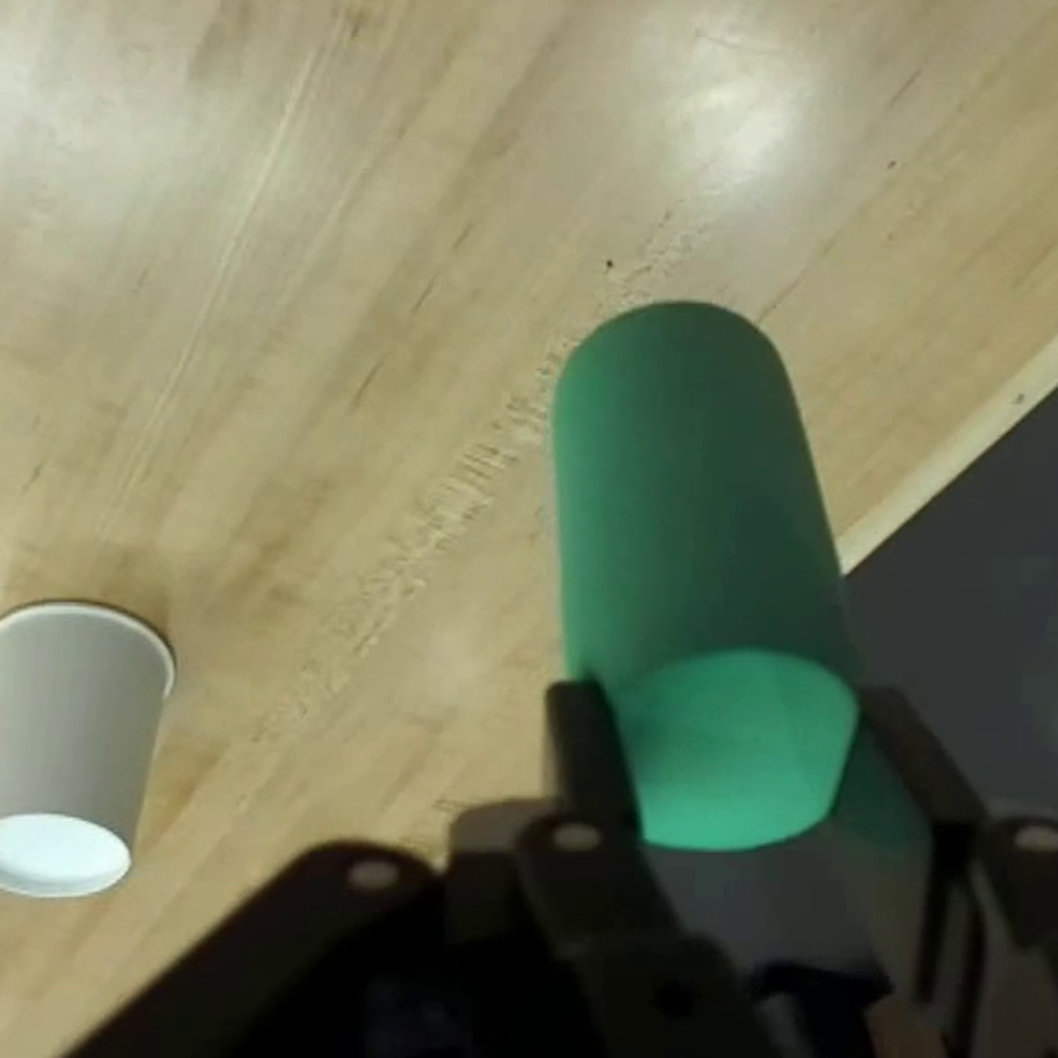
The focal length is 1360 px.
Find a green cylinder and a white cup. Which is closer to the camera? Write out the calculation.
Green cylinder: pixel (705, 627), depth ≈ 16.1 cm
White cup: pixel (71, 660), depth ≈ 51.3 cm
Depths: 16.1 < 51.3
Closer: green cylinder
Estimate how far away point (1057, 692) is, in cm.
222.2
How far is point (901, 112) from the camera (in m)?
0.40
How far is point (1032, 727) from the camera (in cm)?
228.6
